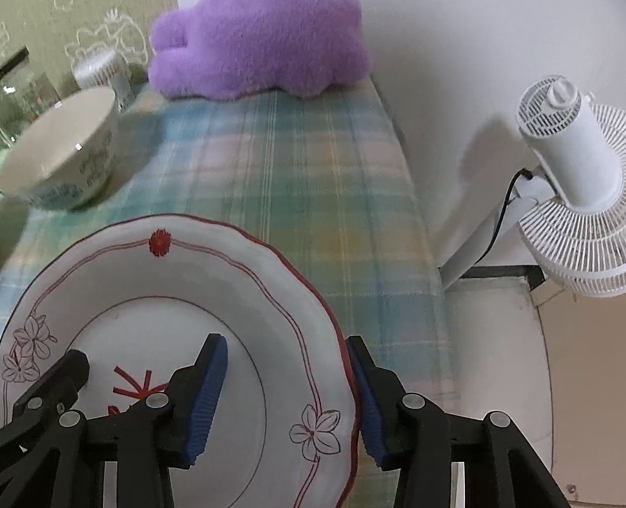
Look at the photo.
### camera to the point at (184, 418) distance pls
around 6.8 cm

### Looking at this photo, what's the depth of the point at (232, 485)?
around 9.6 cm

### Is the point at (32, 352) or the point at (127, 106) the nearer one?
the point at (32, 352)

### closer to camera: the point at (175, 68) or the point at (341, 267)?
the point at (341, 267)

### How much distance separates the camera from the point at (98, 79)?
around 22.3 cm

### How far are the point at (232, 485) and the point at (341, 267) from each other?
around 13.3 cm

